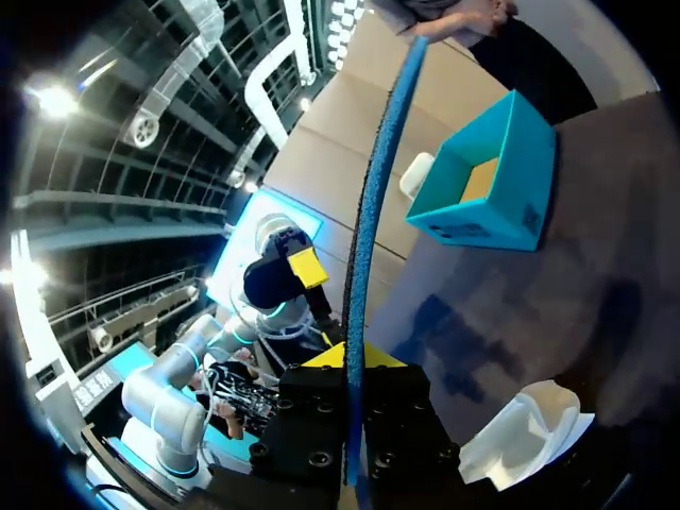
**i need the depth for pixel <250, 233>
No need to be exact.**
around 167 cm

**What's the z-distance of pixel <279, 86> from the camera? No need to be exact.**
around 439 cm

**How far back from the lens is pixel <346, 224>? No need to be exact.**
around 195 cm

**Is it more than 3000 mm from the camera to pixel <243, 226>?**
nope

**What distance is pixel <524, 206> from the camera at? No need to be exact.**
around 27 cm

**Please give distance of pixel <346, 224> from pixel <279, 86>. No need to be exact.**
around 537 cm

